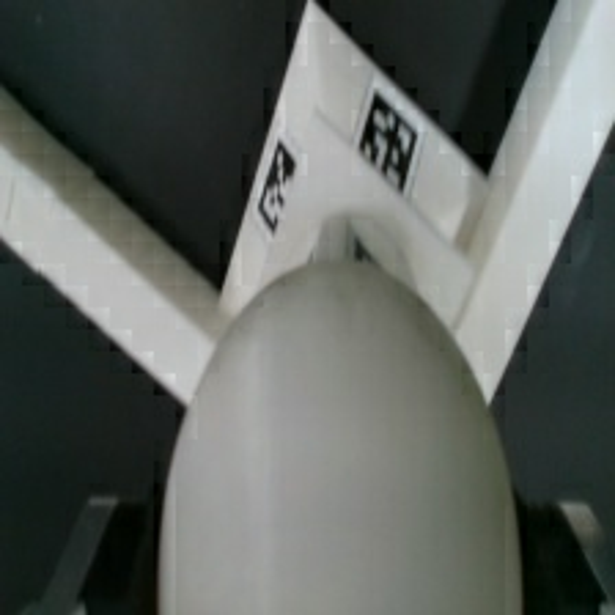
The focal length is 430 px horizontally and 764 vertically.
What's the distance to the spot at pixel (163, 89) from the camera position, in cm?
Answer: 19.0 cm
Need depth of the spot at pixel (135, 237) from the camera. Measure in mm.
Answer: 191 mm
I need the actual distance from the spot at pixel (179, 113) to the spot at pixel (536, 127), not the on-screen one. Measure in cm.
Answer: 14.4 cm
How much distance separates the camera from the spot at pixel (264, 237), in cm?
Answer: 18.4 cm
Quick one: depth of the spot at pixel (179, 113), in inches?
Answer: 7.5 in
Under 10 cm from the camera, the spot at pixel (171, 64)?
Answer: No
